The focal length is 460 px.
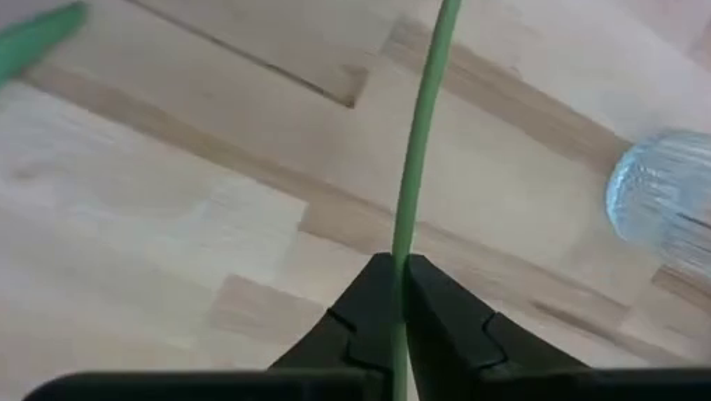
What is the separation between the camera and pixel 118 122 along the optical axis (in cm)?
18.5

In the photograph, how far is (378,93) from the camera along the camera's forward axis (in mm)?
202

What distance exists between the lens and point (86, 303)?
212 mm

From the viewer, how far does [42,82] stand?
0.177 m

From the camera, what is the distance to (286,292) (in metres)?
0.231

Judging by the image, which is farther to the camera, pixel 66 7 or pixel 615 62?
pixel 615 62

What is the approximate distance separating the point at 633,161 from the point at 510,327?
0.214m

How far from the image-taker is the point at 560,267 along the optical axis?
0.257 meters

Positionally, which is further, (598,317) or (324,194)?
(598,317)

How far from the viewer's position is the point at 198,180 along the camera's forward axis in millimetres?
201

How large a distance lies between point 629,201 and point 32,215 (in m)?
0.289

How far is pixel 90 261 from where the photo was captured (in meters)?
0.206

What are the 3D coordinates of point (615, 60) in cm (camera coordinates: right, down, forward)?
(13.0, -7.0, 22.3)

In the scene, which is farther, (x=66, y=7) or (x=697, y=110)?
(x=697, y=110)

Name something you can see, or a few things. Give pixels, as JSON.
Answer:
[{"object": "green flower stem", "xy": [423, 136]}]

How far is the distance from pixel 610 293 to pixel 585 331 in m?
0.028

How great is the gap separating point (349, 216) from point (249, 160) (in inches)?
2.11

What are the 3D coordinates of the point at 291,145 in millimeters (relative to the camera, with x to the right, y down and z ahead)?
(-28, -24, 203)
